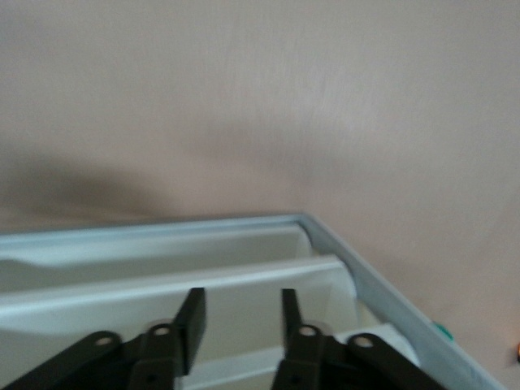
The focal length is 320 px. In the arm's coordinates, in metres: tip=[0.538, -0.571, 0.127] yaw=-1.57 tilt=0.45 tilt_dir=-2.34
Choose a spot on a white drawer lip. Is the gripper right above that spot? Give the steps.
White drawer lip: at (203, 280)
Where the gripper would land: (202, 217)
Gap right in the image ≈ -0.013 m
Gap up in the image ≈ -0.009 m
Image right, in the arm's axes = (cos(yaw), sin(yaw)) = (cos(-1.57), sin(-1.57)) = (0.001, -1.000)
Image up, in the arm's axes = (-sin(yaw), cos(yaw)) = (1.000, 0.001)
Move = gap right × image right + gap up × image up = -0.013 × (0.001, -1.000) + (-0.009) × (1.000, 0.001) = (-0.009, 0.013) m
Target = tip + move = (0.538, -0.571) + (-0.009, 0.013) = (0.529, -0.558) m
Length of the move = √((-0.009)² + 0.013²) = 0.016 m
Lined up (within 0.02 m)? 0.016 < 0.02, so yes
